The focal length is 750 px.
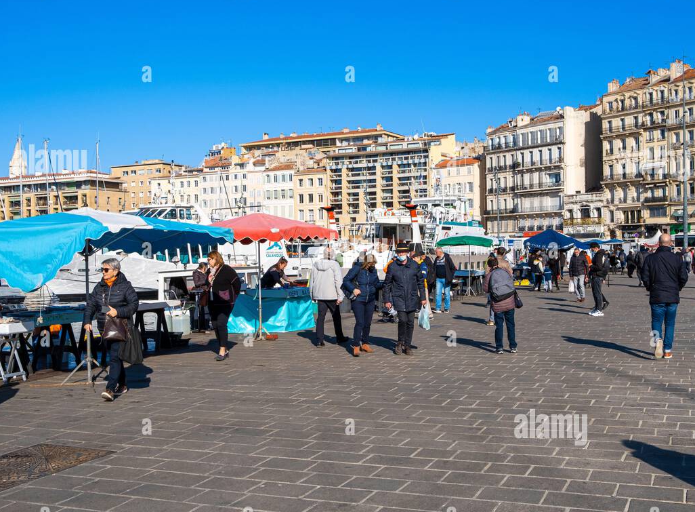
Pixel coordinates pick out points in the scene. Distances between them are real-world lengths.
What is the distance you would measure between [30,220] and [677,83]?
266ft

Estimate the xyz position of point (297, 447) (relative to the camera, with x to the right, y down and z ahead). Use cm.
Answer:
(-45, 172, 662)

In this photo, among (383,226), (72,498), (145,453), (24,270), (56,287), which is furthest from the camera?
(383,226)

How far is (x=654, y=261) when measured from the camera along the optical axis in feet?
38.2

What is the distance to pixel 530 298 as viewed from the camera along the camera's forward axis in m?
27.2

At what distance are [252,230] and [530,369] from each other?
6757mm

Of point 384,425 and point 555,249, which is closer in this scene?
point 384,425

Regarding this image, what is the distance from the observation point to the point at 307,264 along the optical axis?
33.3 meters

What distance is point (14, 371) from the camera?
11.6 m

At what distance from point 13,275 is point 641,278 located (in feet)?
30.6

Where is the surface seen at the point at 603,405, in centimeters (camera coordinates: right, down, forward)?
(283, 165, 818)

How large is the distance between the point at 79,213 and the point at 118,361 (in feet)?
10.1

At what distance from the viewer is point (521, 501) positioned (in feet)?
16.4

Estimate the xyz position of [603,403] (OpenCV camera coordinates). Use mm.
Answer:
(2871, 1654, 8284)

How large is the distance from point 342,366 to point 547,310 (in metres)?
11.3

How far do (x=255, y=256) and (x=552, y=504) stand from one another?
26484mm

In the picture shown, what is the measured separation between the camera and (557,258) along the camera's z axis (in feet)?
101

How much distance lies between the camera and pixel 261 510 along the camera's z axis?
493 centimetres

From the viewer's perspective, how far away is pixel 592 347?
13095 mm

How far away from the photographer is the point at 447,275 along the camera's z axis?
21559 mm

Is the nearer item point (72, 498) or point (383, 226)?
point (72, 498)

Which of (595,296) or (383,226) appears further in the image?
(383,226)

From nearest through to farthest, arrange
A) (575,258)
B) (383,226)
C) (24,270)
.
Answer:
(24,270) → (575,258) → (383,226)
